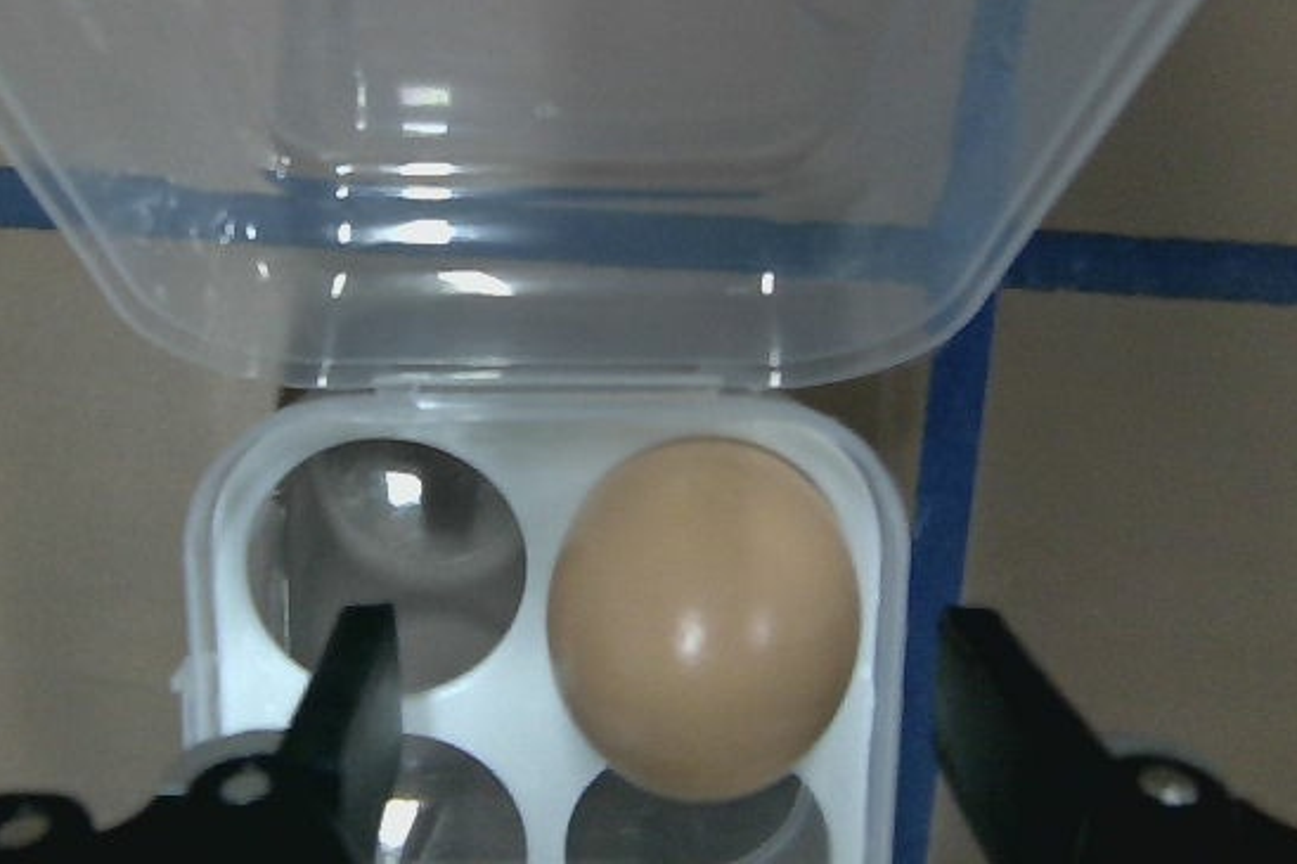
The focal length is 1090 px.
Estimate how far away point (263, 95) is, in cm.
17.5
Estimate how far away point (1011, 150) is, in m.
0.18
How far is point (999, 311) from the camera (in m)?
0.18
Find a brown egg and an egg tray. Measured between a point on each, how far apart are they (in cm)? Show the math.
Brown egg: at (704, 592), depth ≈ 13.2 cm
Egg tray: at (545, 443), depth ≈ 15.2 cm
Difference across the image ≈ 2.5 cm
Depth difference = 15.2 − 13.2 = 2.0 cm
Total distance = √(difference across the image² + depth difference²) = √(2.5² + 2.0²) = 3.2 cm
